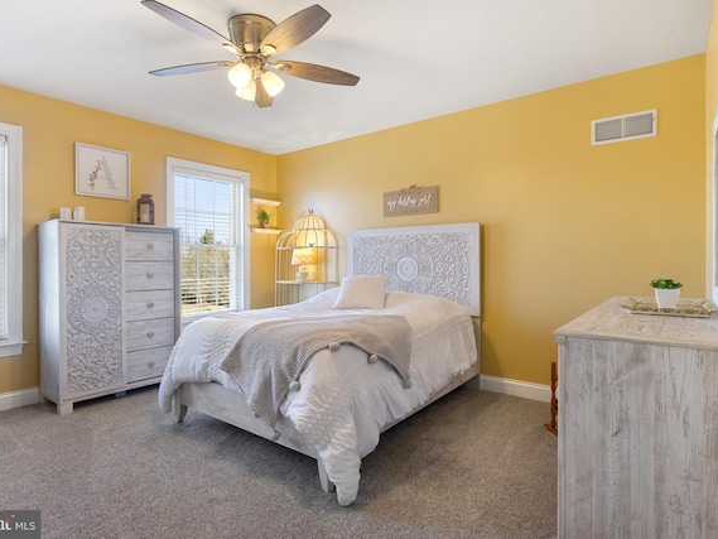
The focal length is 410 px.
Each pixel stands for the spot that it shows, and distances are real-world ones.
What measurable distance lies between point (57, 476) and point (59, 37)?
2603 millimetres

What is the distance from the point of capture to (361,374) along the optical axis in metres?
2.24

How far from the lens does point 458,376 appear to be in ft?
11.0

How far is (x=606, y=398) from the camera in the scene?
4.33ft

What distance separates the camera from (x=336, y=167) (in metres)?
4.75

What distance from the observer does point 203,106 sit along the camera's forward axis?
371 centimetres

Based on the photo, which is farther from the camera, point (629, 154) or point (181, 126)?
point (181, 126)

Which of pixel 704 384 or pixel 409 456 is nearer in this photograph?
pixel 704 384

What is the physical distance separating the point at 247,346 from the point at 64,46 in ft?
7.53

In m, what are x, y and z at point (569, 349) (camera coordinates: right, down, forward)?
(0.70, 0.26, 1.37)

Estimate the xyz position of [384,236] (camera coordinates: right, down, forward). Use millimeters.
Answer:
(260, -338, 4255)

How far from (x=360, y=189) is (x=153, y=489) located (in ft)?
10.9

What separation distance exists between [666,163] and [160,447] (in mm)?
3926

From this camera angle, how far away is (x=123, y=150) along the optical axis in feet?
13.0

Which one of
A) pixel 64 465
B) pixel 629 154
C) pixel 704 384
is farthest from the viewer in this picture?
pixel 629 154

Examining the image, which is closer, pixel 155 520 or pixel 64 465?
pixel 155 520

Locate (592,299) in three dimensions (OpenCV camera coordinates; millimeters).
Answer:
(1815, 237, 3210)

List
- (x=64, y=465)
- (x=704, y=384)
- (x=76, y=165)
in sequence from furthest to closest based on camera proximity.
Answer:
(x=76, y=165), (x=64, y=465), (x=704, y=384)

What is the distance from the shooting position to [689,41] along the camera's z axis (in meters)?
2.66

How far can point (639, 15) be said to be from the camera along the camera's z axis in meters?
2.39

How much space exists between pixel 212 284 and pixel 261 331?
2584 mm

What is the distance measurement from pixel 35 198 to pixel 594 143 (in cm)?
455

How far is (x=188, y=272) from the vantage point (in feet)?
14.8
